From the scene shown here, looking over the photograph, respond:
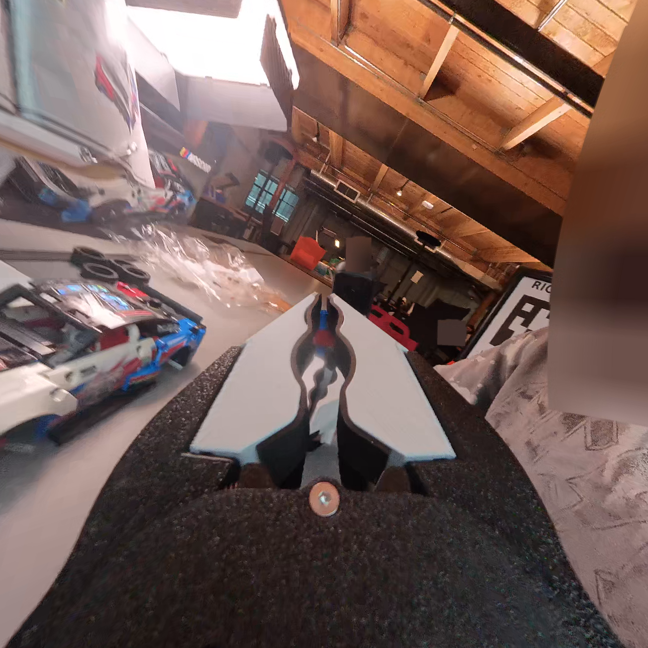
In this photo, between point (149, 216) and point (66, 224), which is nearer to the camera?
point (66, 224)

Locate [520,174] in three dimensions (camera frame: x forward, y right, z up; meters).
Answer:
(3.533, 2.550, 1.936)

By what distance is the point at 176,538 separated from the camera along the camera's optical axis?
0.152 feet

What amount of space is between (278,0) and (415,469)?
61.5 cm

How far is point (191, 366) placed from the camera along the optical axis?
1.127ft

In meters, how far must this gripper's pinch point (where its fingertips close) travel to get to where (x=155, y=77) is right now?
0.661

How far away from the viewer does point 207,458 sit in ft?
0.206

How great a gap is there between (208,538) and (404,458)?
1.66 inches

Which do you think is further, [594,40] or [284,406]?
[594,40]

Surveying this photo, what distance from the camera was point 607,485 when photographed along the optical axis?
0.624 ft

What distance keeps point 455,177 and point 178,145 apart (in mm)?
4243

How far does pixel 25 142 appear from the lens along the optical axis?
9.04 inches

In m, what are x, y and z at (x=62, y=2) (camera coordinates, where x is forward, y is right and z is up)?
(0.231, -0.223, 0.274)

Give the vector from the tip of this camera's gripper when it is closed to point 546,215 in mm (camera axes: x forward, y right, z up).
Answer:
(3537, 3021, 1463)

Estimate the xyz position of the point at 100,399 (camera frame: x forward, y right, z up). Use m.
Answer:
(0.225, -0.185, -0.062)

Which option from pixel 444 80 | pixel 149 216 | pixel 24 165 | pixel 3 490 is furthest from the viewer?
pixel 444 80

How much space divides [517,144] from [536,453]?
460.8 cm

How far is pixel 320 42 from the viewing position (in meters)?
3.333

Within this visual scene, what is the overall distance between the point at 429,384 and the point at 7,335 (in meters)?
0.260

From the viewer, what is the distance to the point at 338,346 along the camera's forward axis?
101 mm

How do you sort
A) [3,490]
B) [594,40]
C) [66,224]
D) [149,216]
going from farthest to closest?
1. [594,40]
2. [149,216]
3. [66,224]
4. [3,490]

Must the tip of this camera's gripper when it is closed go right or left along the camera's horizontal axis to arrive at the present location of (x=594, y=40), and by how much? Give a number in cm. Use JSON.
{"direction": "right", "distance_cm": 213.6}

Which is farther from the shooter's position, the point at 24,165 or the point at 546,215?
the point at 546,215

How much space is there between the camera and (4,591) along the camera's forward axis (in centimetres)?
12.4

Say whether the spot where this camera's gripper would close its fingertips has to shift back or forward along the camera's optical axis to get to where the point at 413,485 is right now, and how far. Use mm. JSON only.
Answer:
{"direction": "back", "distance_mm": 94}

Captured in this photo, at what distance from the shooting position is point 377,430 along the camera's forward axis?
0.225 ft

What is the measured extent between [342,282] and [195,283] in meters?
0.404
